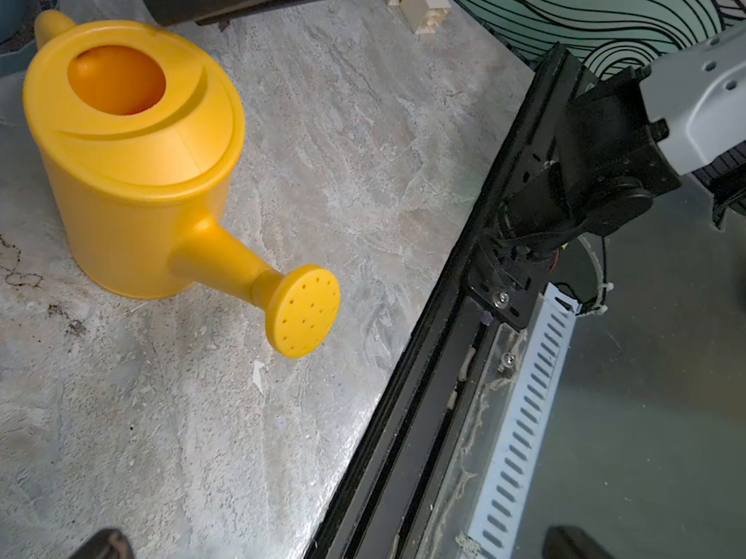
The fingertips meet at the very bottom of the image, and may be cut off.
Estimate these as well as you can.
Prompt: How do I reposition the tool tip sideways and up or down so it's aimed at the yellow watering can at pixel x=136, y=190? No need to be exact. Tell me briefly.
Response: Just 9 cm left and 4 cm up.

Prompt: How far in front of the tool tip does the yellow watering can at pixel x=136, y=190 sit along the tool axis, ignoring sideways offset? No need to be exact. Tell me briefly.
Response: 13 cm forward.

